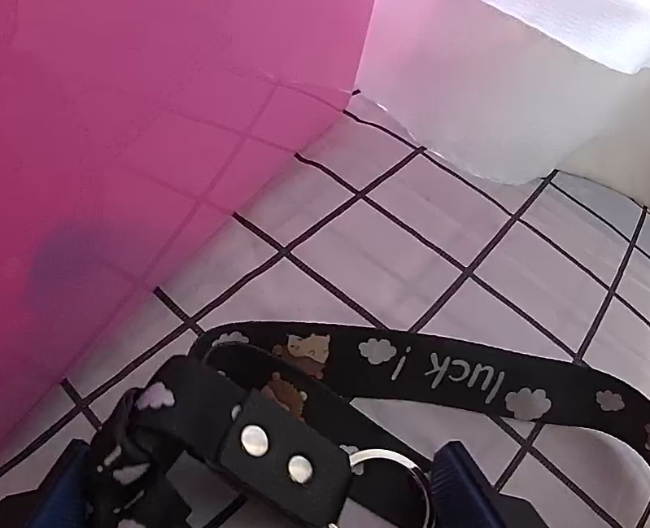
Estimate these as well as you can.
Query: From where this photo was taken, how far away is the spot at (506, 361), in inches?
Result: 5.0 in
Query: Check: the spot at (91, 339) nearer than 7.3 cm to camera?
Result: no
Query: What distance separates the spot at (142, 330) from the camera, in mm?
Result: 135 mm
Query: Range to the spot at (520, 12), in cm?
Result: 15.1 cm
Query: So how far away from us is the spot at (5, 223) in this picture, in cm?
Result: 7.3 cm
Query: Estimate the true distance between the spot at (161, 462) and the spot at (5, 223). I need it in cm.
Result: 5.6 cm
